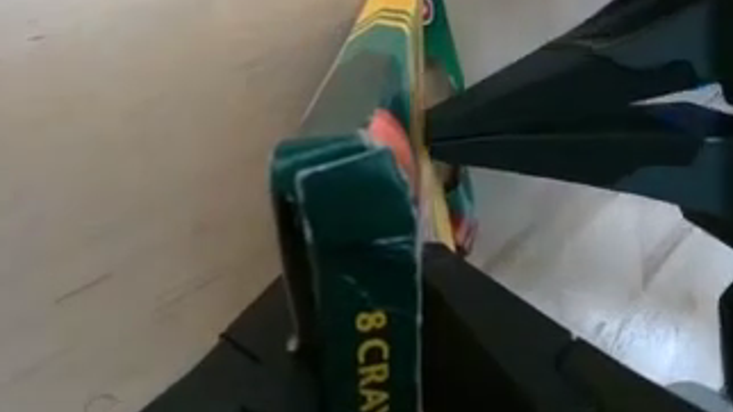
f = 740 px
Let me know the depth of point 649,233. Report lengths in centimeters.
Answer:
That's 23.9 centimeters.
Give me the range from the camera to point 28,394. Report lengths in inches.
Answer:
3.8 inches or so.
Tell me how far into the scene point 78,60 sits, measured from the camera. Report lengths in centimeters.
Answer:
Maybe 9.4 centimeters.
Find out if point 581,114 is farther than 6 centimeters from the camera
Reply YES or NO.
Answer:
YES
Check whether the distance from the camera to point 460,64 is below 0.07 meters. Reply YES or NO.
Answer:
NO
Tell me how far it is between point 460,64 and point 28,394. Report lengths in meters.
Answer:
0.101 meters or so.
